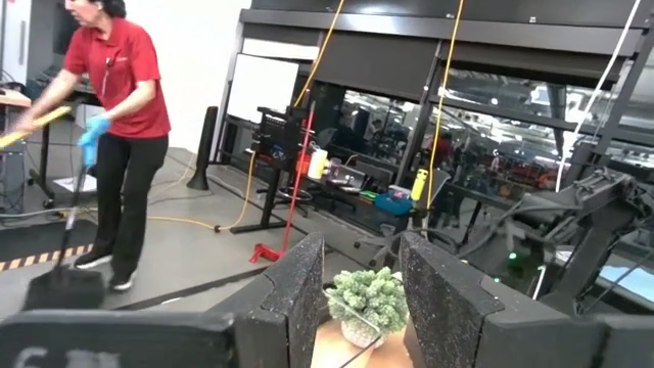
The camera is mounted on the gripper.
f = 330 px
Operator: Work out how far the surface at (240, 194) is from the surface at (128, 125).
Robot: ~2.39 meters.
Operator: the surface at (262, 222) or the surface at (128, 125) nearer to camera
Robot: The surface at (128, 125).
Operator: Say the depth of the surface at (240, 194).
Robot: ~4.07 meters.
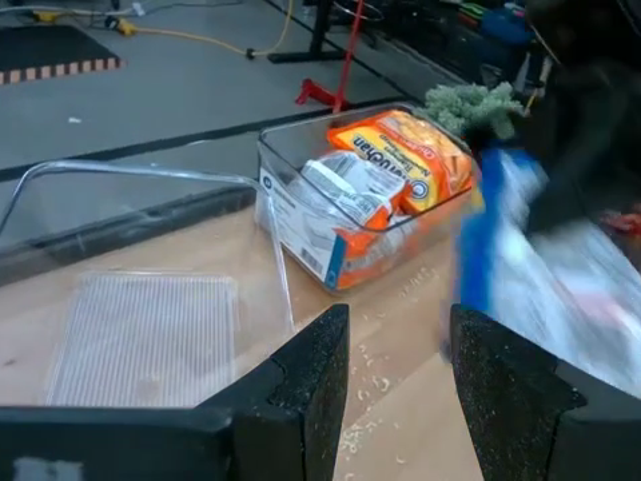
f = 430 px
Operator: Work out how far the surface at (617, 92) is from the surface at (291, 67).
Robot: ~2.94 meters.
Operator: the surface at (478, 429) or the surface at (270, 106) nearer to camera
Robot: The surface at (478, 429).
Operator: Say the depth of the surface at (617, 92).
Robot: ~0.19 meters.
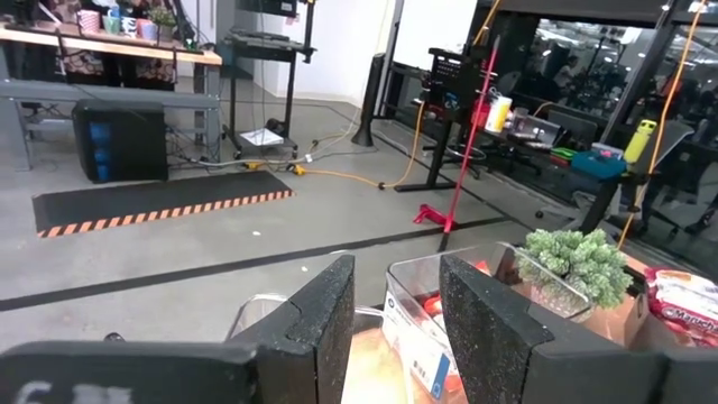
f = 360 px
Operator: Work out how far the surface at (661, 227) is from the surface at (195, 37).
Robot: ~4.05 meters.
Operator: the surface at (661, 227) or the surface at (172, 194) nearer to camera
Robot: The surface at (172, 194).
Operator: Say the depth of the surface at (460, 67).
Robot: ~2.43 meters.
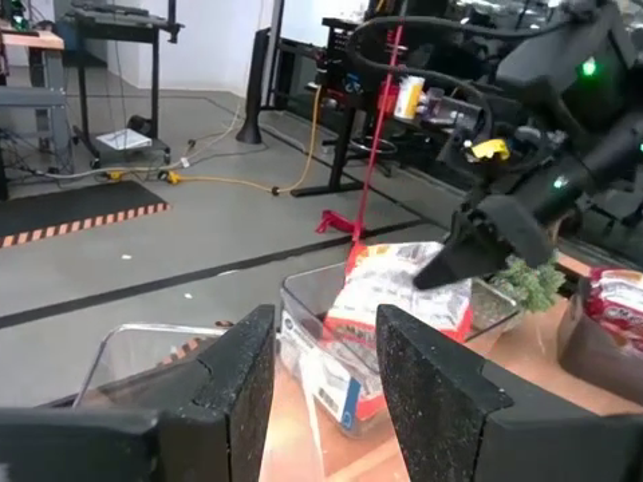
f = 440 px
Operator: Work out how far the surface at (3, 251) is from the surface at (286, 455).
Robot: ~2.12 meters.
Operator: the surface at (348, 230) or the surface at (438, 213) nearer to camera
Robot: The surface at (348, 230).
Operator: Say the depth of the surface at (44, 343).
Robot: ~1.51 meters.
